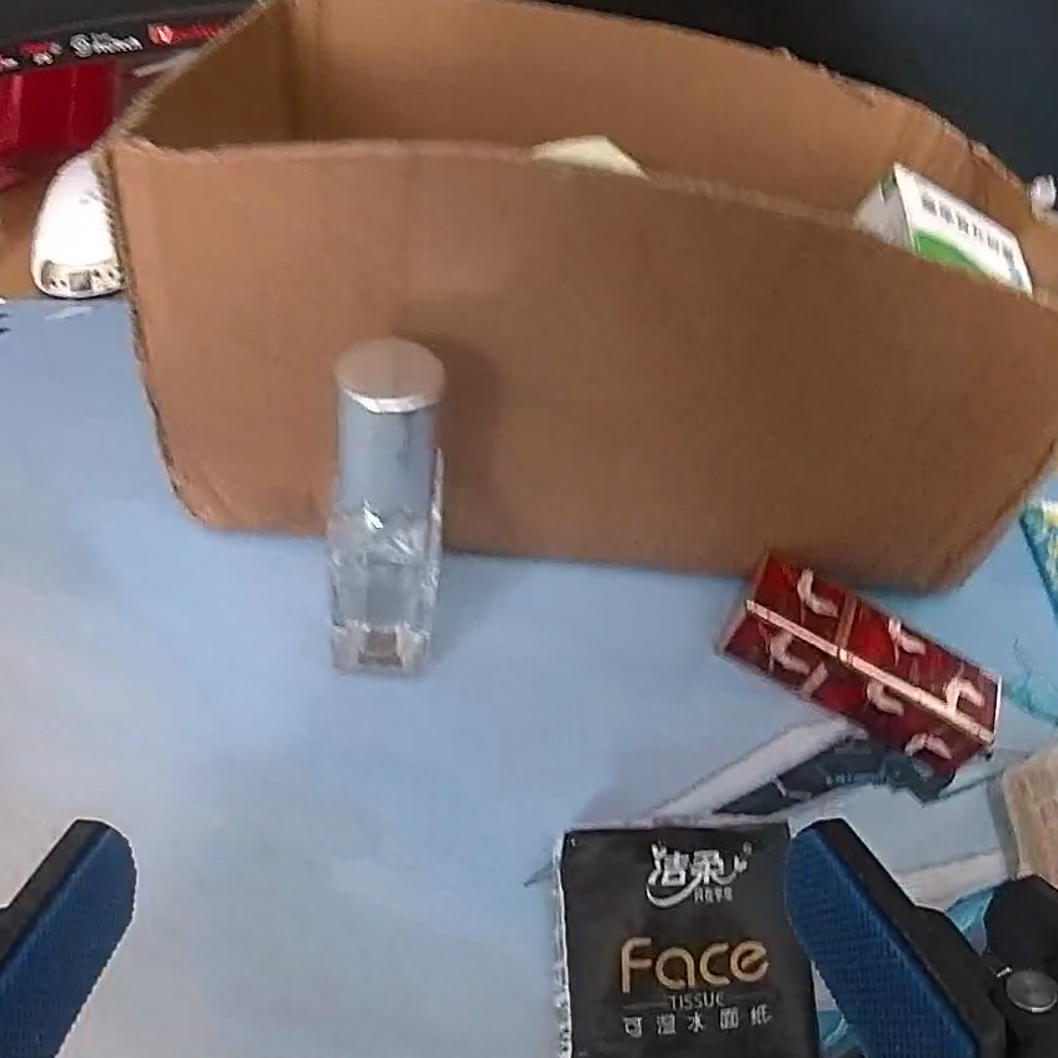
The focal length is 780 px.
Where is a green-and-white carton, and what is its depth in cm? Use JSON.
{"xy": [952, 224], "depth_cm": 15.8}
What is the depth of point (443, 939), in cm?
14.2
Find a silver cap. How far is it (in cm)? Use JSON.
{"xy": [389, 433], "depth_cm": 12.4}
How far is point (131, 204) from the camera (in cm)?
11.8
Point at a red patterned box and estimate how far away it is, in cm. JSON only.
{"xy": [861, 654], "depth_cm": 16.4}
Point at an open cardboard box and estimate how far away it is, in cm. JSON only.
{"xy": [597, 337], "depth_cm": 13.5}
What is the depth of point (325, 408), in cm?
15.4
